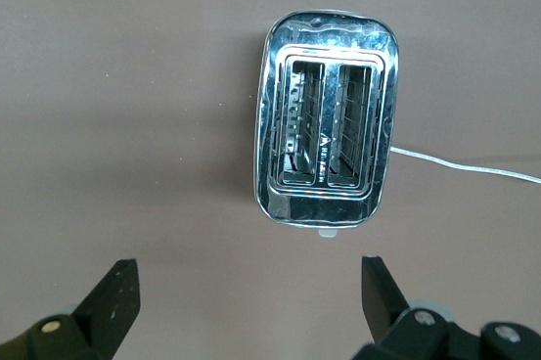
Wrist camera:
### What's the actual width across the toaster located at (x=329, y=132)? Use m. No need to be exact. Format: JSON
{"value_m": 0.15}

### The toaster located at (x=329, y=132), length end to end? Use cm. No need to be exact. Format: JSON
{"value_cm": 25}

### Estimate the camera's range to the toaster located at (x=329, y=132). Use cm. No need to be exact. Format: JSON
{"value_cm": 43}

